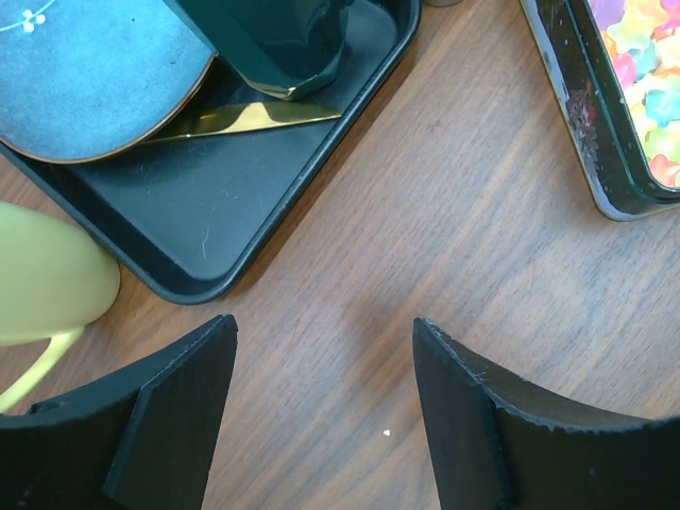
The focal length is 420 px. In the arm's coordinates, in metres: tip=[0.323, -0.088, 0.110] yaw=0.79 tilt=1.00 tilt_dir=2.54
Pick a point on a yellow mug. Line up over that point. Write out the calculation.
Yellow mug: pixel (60, 282)
Spot straight below the gripper: (373, 322)
Error right in the picture ≈ -0.164 m
Error up in the picture ≈ 0.021 m
Picture right, in the arm's axes = (cos(yaw), sin(yaw)) = (cos(0.79), sin(0.79)) = (0.704, 0.710)
Picture up, in the arm's axes = (-sin(yaw), cos(yaw)) = (-0.710, 0.704)
Move = error right * picture right + error up * picture up = -0.164 * (0.704, 0.710) + 0.021 * (-0.710, 0.704) = (-0.130, -0.102) m
New position = tip + move = (0.323, -0.088) + (-0.130, -0.102) = (0.193, -0.190) m
Distance to move = sqrt((-0.130)^2 + (-0.102)^2) = 0.165 m
Lined up to begin with (within 0.02 m)? 0.165 >= 0.02, so no
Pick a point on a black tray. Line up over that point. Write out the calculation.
Black tray: pixel (185, 211)
Spot straight below the gripper: (373, 322)
Error right in the picture ≈ -0.126 m
Error up in the picture ≈ 0.071 m
Picture right, in the arm's axes = (cos(yaw), sin(yaw)) = (cos(0.79), sin(0.79)) = (0.704, 0.710)
Picture up, in the arm's axes = (-sin(yaw), cos(yaw)) = (-0.710, 0.704)
Move = error right * picture right + error up * picture up = -0.126 * (0.704, 0.710) + 0.071 * (-0.710, 0.704) = (-0.139, -0.039) m
New position = tip + move = (0.323, -0.088) + (-0.139, -0.039) = (0.184, -0.127) m
Distance to move = sqrt((-0.139)^2 + (-0.039)^2) = 0.144 m
Lined up to begin with (within 0.02 m)? 0.144 >= 0.02, so no
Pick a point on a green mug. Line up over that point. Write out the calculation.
Green mug: pixel (284, 45)
Spot straight below the gripper: (373, 322)
Error right in the picture ≈ -0.030 m
Error up in the picture ≈ 0.132 m
Picture right, in the arm's axes = (cos(yaw), sin(yaw)) = (cos(0.79), sin(0.79)) = (0.704, 0.710)
Picture up, in the arm's axes = (-sin(yaw), cos(yaw)) = (-0.710, 0.704)
Move = error right * picture right + error up * picture up = -0.030 * (0.704, 0.710) + 0.132 * (-0.710, 0.704) = (-0.115, 0.072) m
New position = tip + move = (0.323, -0.088) + (-0.115, 0.072) = (0.208, -0.016) m
Distance to move = sqrt((-0.115)^2 + 0.072^2) = 0.136 m
Lined up to begin with (within 0.02 m)? 0.136 >= 0.02, so no
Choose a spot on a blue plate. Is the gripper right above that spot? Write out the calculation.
Blue plate: pixel (98, 73)
Spot straight below the gripper: (373, 322)
Error right in the picture ≈ -0.193 m
Error up in the picture ≈ 0.172 m
Picture right, in the arm's axes = (cos(yaw), sin(yaw)) = (cos(0.79), sin(0.79)) = (0.704, 0.710)
Picture up, in the arm's axes = (-sin(yaw), cos(yaw)) = (-0.710, 0.704)
Move = error right * picture right + error up * picture up = -0.193 * (0.704, 0.710) + 0.172 * (-0.710, 0.704) = (-0.258, -0.016) m
New position = tip + move = (0.323, -0.088) + (-0.258, -0.016) = (0.065, -0.104) m
Distance to move = sqrt((-0.258)^2 + (-0.016)^2) = 0.258 m
Lined up (within 0.02 m)? 0.258 >= 0.02, so no
